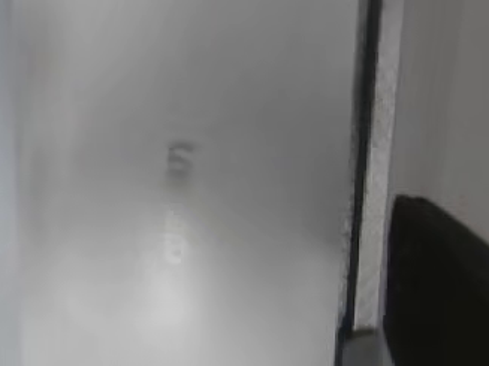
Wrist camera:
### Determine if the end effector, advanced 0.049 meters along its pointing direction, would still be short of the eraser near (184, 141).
no

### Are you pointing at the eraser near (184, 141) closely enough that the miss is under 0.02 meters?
yes

